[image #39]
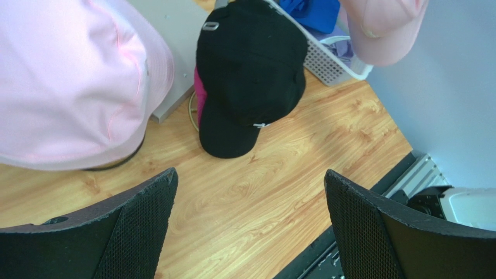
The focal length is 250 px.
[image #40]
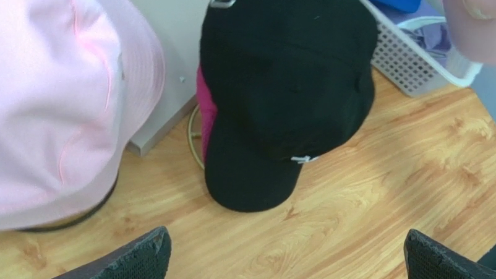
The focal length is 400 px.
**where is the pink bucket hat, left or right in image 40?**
Left.

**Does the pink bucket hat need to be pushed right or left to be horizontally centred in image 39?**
Right.

